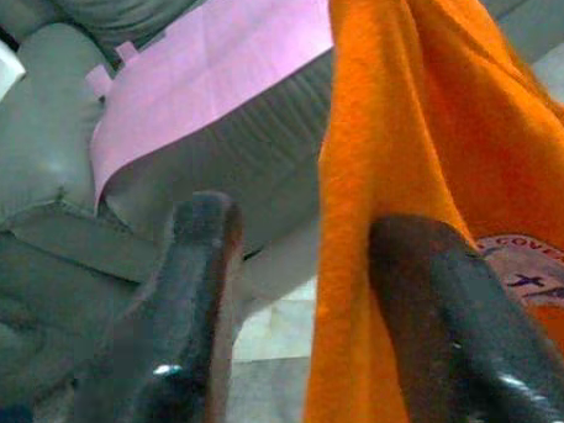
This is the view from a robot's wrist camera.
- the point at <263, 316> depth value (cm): 105.8
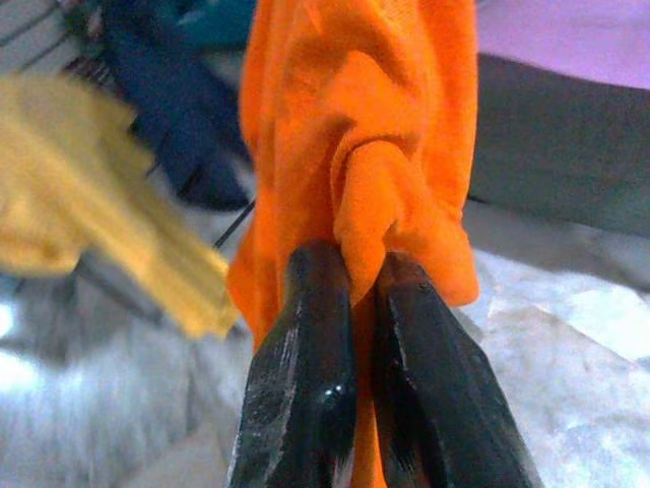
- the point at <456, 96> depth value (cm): 11.6
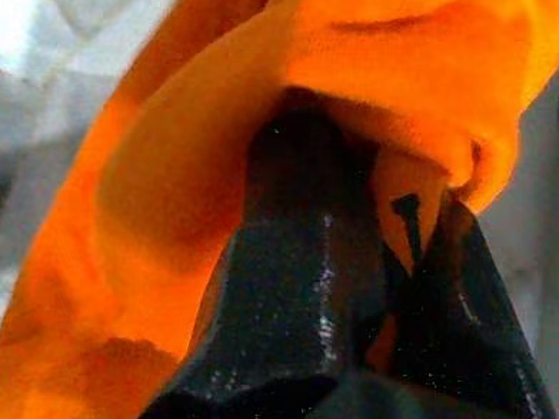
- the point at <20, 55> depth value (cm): 65.4
